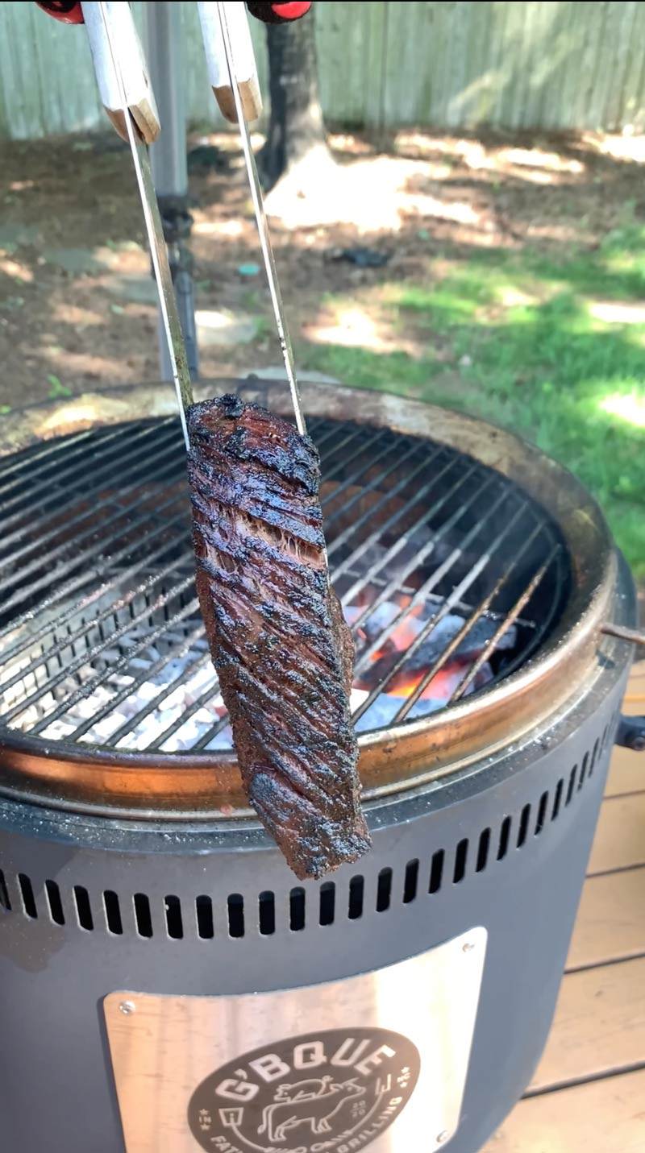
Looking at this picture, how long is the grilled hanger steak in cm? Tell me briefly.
Looks like 22.0 cm.
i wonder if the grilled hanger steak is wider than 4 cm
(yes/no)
yes
